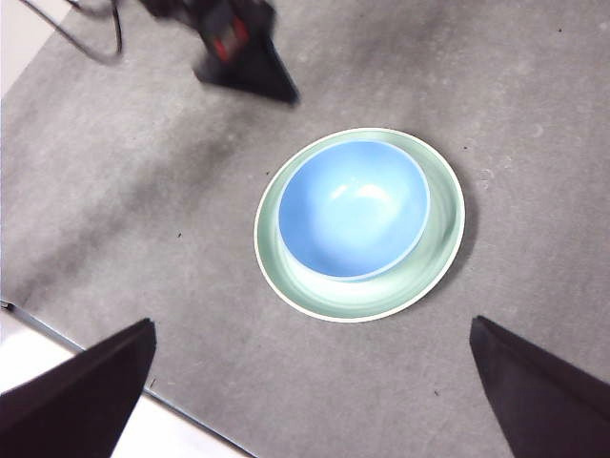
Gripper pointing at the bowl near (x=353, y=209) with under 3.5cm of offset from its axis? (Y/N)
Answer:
N
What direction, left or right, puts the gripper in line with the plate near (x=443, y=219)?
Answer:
right
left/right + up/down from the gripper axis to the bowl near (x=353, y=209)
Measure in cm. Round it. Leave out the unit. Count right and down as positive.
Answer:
(4, 7)
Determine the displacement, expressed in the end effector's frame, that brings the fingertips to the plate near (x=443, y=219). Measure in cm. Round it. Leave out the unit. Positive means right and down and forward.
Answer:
(12, 6, 27)
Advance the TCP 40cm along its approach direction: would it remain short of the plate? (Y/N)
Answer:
N
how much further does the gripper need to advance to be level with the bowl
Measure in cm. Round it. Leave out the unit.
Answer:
31
